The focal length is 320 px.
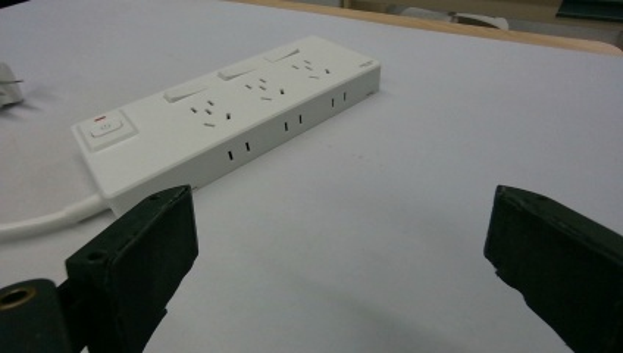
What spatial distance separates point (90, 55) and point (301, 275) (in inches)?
14.22

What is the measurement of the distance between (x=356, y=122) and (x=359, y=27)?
195mm

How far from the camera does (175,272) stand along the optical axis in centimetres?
7.9

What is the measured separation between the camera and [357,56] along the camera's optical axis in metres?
0.26

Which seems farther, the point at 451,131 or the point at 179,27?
the point at 179,27

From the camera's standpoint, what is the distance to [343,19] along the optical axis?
0.40m

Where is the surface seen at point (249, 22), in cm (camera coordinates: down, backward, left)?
(-19.3, -40.1, 7.8)

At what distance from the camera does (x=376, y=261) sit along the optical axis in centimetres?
15.6

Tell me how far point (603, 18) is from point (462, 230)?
141.9 cm

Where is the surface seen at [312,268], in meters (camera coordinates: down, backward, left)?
(0.044, -0.154, -0.001)

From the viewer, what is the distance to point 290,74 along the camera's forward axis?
245 millimetres

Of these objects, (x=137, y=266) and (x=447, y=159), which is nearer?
(x=137, y=266)

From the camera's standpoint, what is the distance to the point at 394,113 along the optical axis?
0.24m

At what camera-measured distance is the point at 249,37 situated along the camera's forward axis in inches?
14.42

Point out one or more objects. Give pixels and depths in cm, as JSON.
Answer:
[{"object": "power strip", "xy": [227, 122], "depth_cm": 20.1}]

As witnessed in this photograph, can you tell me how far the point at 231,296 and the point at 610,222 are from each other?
0.649 ft

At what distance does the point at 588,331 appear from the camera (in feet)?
0.21

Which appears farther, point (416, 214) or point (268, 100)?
point (268, 100)
